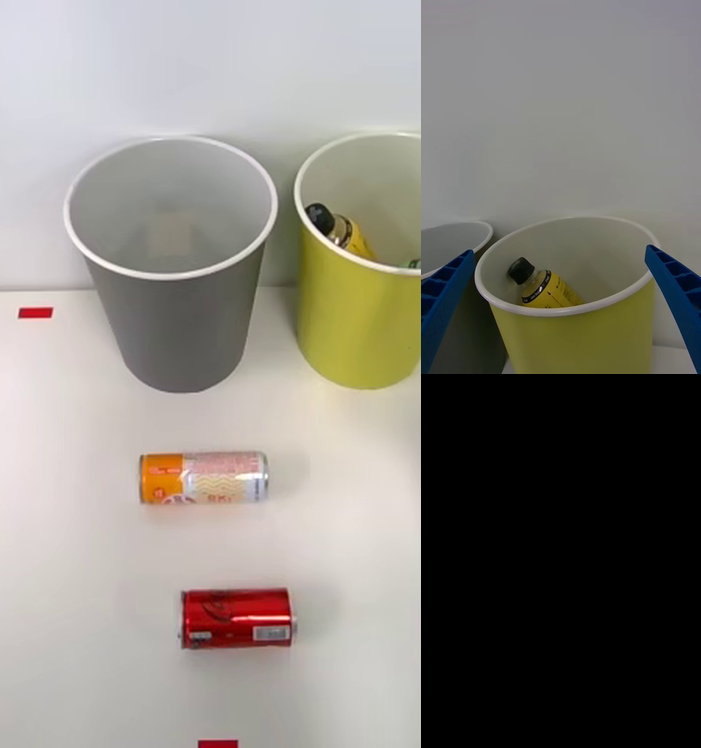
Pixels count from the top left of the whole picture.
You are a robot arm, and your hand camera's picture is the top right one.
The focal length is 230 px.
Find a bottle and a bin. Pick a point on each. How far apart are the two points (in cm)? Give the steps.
Bottle: pixel (546, 287), depth ≈ 24.6 cm
Bin: pixel (578, 337), depth ≈ 18.3 cm
Gap across the image ≈ 3.2 cm
Depth gap = 24.6 - 18.3 = 6.3 cm
Distance = sqrt(gap across the image^2 + depth gap^2) = sqrt(3.2^2 + 6.3^2) = 7.1 cm
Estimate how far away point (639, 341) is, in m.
0.212
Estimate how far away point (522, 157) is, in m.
0.364
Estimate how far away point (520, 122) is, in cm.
35.1
